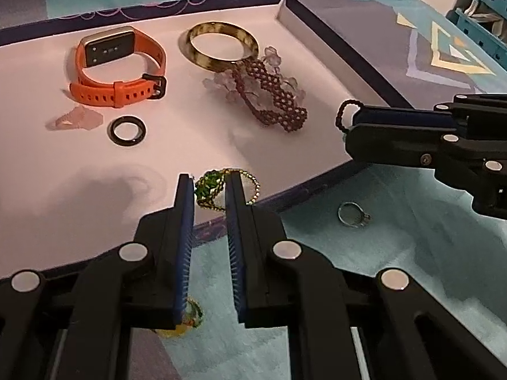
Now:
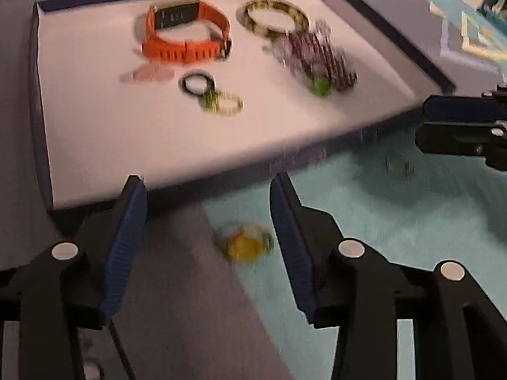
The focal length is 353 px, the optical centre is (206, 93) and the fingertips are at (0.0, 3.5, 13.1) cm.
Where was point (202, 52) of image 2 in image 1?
[134, 93]
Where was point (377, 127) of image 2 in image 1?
[329, 175]
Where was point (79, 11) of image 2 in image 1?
[10, 47]
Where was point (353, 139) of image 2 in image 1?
[301, 194]
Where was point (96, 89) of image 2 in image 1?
[22, 138]
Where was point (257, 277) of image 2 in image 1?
[185, 351]
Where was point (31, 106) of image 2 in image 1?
out of view
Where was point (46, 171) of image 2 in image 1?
out of view
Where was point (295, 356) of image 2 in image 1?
out of view
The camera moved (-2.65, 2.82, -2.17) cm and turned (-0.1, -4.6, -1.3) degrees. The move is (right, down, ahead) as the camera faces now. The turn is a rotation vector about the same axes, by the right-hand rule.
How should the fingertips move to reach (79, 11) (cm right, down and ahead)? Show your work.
In image 1: (10, 47)
Lens distortion: too large to triangulate
Depth by eye ≈ 26.9 cm
Right of the camera ≈ -10.3 cm
Down from the camera ≈ -6.7 cm
From the fingertips = (right, down, depth) - fingertips = (-10.3, -6.7, 26.9) - (0.0, 3.5, 13.1) = (-10.3, -10.2, 13.8) cm
Would closing now pinch that exact spot? no
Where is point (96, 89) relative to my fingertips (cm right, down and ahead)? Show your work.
In image 1: (22, 138)
Lens distortion: too large to triangulate
Depth by eye ≈ 22.6 cm
Right of the camera ≈ -7.3 cm
Down from the camera ≈ -0.3 cm
From the fingertips = (right, down, depth) - fingertips = (-7.3, -0.3, 22.6) - (0.0, 3.5, 13.1) = (-7.3, -3.8, 9.5) cm
Would closing now pinch that exact spot? no
